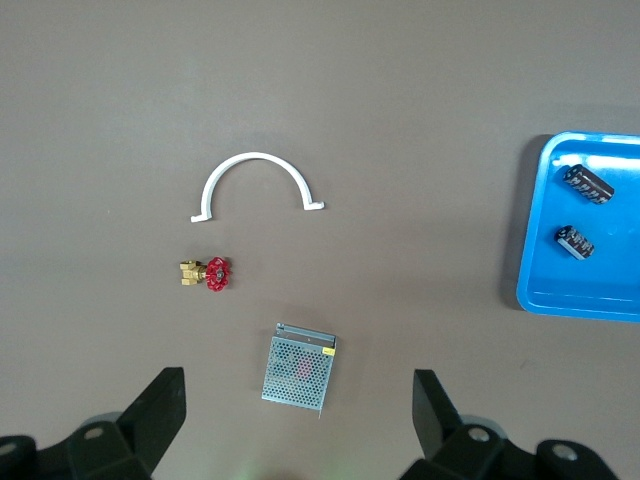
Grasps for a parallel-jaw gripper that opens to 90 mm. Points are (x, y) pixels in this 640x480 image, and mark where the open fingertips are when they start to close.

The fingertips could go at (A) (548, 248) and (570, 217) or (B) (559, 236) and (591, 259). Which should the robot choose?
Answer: A

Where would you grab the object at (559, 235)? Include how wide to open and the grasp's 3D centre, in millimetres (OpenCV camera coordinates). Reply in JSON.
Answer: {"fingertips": [[556, 254], [581, 228]], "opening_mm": 50, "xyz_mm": [365, -4, 572]}

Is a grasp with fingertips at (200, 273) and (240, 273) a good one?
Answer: Yes

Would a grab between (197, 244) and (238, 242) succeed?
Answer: No

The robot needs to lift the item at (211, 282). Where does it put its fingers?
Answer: [[218, 296], [221, 246]]

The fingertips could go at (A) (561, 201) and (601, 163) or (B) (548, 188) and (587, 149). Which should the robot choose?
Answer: A

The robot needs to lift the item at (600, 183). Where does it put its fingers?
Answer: [[572, 198], [595, 170]]

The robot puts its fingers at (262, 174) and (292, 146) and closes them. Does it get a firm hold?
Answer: Yes

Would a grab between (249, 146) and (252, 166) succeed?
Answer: Yes

